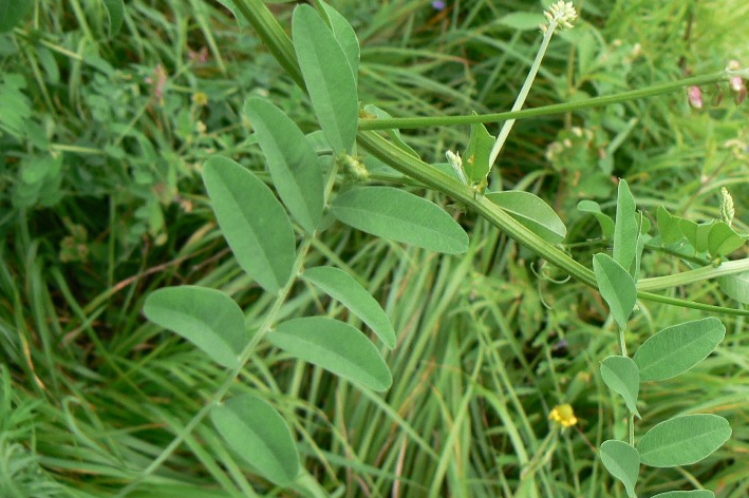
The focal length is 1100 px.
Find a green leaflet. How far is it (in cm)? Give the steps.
Location: (326, 78)
Edge pixels: (302, 5), (351, 150)
Apparent size = √((351 - 302)² + (150 - 5)²) = 153 px
Actual size ≈ 3.3 cm
Depth = focal length × actual size / apparent size = 1100 × 3.3 / 153 = 23.7 cm
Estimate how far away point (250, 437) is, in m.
0.23
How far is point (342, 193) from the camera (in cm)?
25.2
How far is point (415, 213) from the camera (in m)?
0.25
